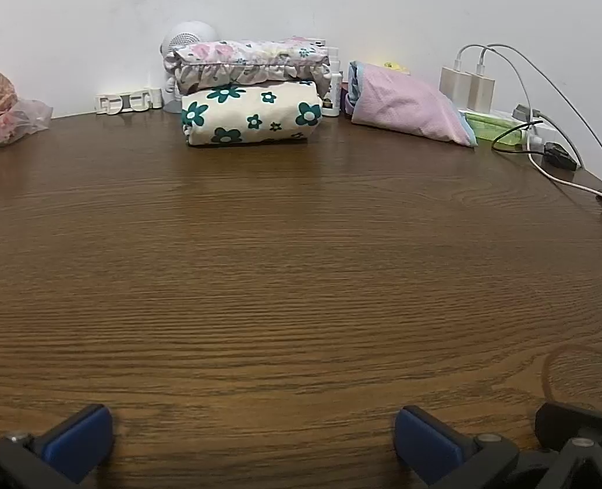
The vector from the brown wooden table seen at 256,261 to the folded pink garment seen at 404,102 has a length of 35cm.
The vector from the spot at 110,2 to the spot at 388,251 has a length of 57cm.
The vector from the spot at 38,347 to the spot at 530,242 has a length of 33cm.
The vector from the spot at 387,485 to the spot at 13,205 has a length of 34cm.
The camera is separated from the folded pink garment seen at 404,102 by 50cm.
